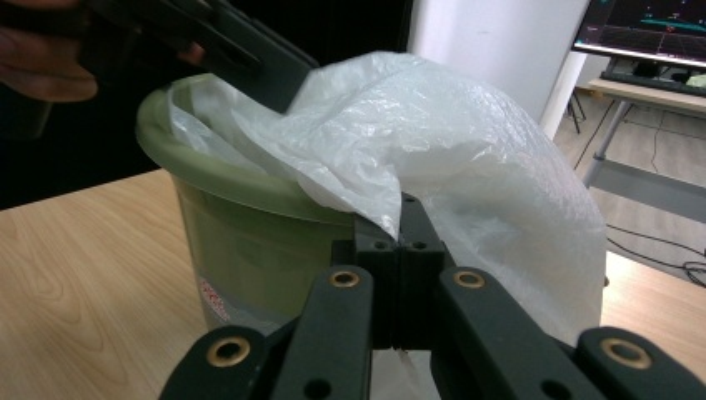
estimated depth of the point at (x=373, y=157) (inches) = 4.9
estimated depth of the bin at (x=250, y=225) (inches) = 5.9
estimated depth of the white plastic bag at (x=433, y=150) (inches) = 5.5
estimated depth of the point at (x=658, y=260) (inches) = 64.8
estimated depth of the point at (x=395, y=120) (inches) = 6.0
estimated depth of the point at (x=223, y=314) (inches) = 7.4
